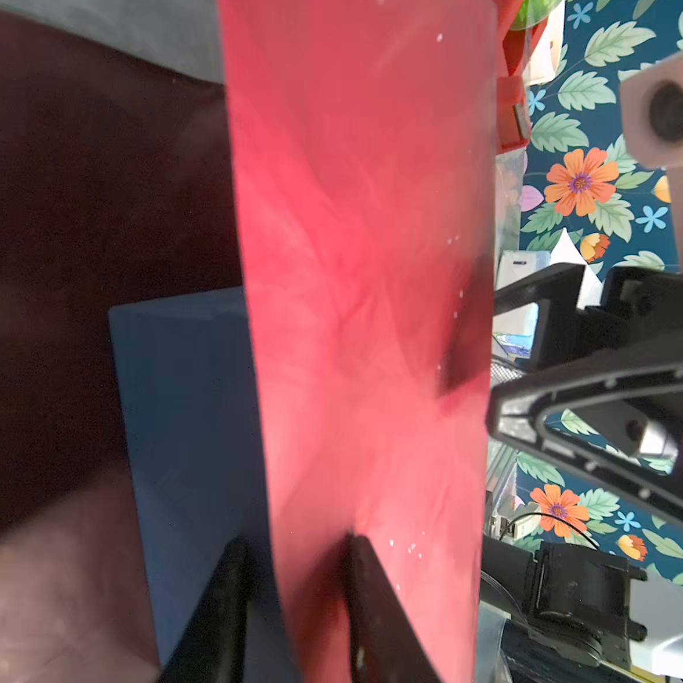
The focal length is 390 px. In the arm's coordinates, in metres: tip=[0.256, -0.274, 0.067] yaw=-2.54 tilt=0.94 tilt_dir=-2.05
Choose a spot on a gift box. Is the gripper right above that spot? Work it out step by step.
Gift box: pixel (181, 409)
Where the gripper would land: (157, 486)
Error right in the image ~ -0.015 m (measured in the arm's xy plane; from this camera angle, the point appears right of the landing spot)
Error up in the image ~ 0.035 m
Image right, in the arm's axes = (cos(yaw), sin(yaw)) = (cos(-2.54), sin(-2.54)) = (-0.824, -0.566)
Image up, in the arm's axes = (-sin(yaw), cos(yaw)) = (0.566, -0.824)
Move = error right * image right + error up * image up = -0.015 * (-0.824, -0.566) + 0.035 * (0.566, -0.824) = (0.032, -0.020) m
New position = tip + move = (0.256, -0.274) + (0.032, -0.020) = (0.288, -0.294) m
Length of the move = sqrt(0.032**2 + (-0.020)**2) = 0.038 m
Lined up (within 0.02 m)? 0.038 >= 0.02, so no
